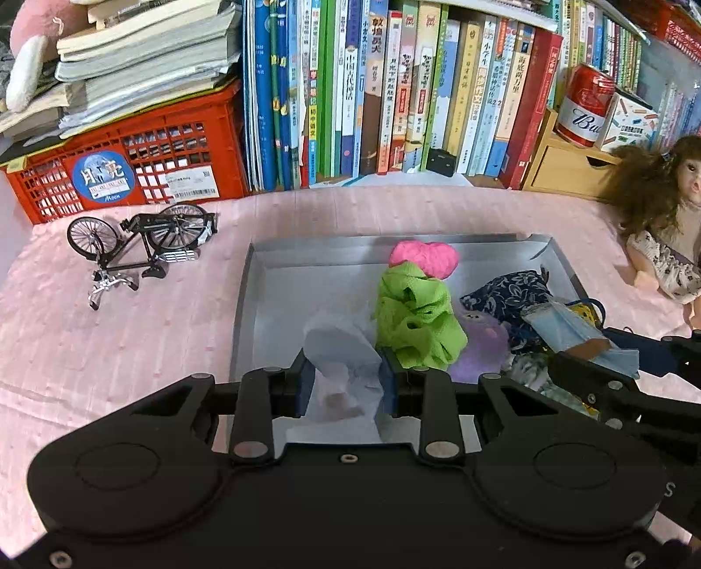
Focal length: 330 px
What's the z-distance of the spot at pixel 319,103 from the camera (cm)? 32.3 cm
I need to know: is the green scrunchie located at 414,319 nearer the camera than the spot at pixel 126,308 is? Yes
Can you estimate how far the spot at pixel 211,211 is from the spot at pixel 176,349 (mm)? 170 mm
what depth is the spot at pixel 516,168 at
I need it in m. 0.390 m
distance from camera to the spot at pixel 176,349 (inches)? 9.5 in
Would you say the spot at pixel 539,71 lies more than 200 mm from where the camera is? Yes
